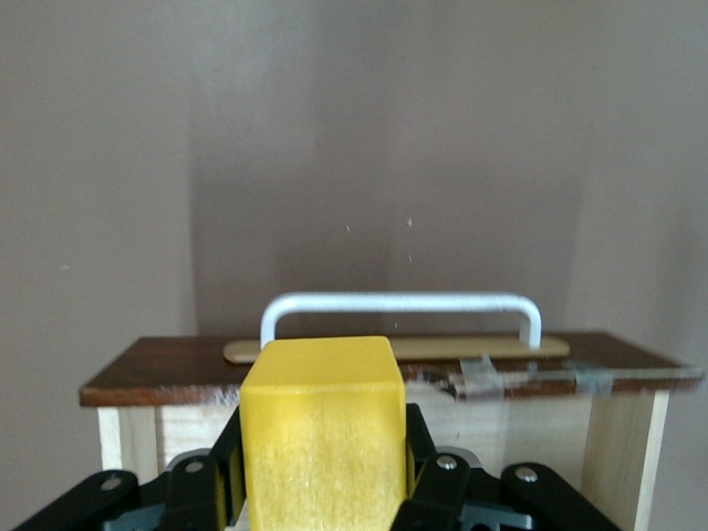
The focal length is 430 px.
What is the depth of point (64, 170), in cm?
33.3
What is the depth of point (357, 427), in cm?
12.6
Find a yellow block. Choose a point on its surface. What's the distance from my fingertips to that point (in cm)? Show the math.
Where the fingertips would meet: at (328, 423), depth ≈ 16.4 cm
Yellow block: at (322, 437), depth ≈ 12.6 cm
Forward = object depth − fingertip depth = 12.6 − 16.4 = -3.8 cm
Right of the fingertips ≈ 0.1 cm
Down from the fingertips ≈ -1.0 cm
Total distance = √(forward² + right² + down²) = √((-3.8)² + 0.1² + (-1.0)²) = 3.9 cm
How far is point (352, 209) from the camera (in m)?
0.366
